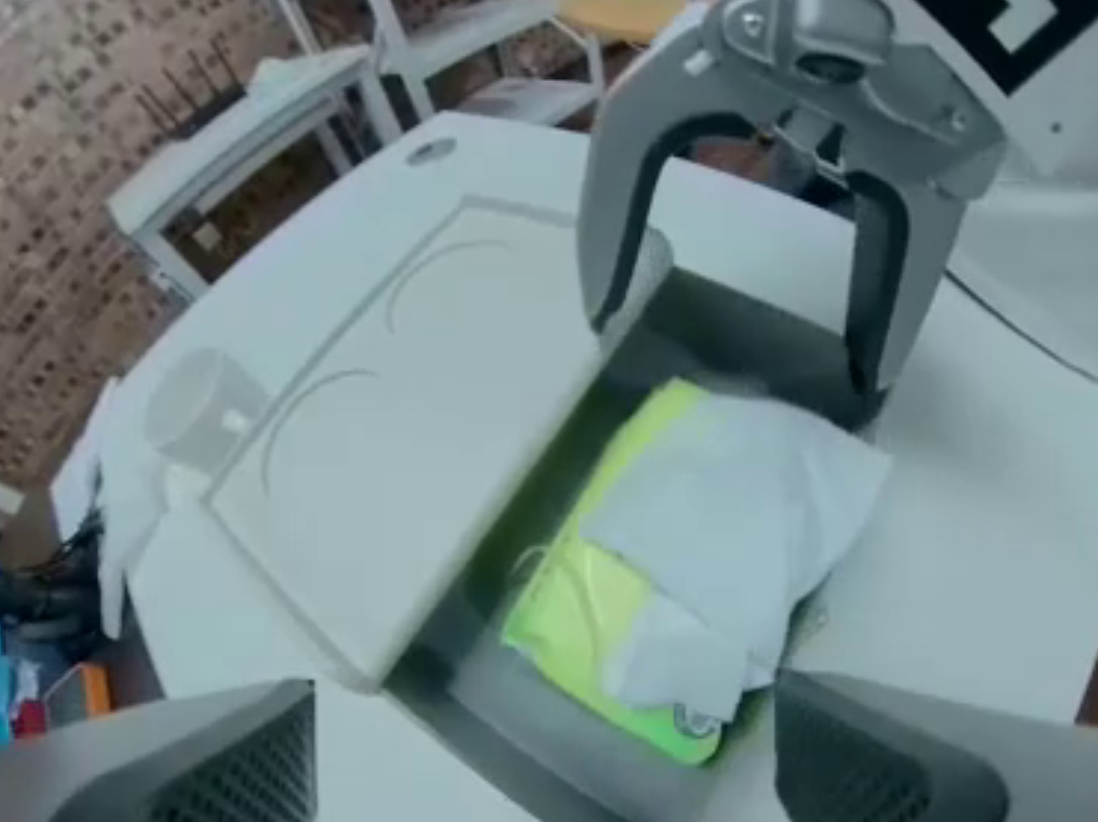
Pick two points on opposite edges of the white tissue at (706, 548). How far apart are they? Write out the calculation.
Real size: about 7.5 cm
Edges: (610, 489), (797, 604)
Size in the image = sqrt((797 - 610)^2 + (604 - 489)^2) = 220 px
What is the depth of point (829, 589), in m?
0.206
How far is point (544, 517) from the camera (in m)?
0.235
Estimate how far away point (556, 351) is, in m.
0.201
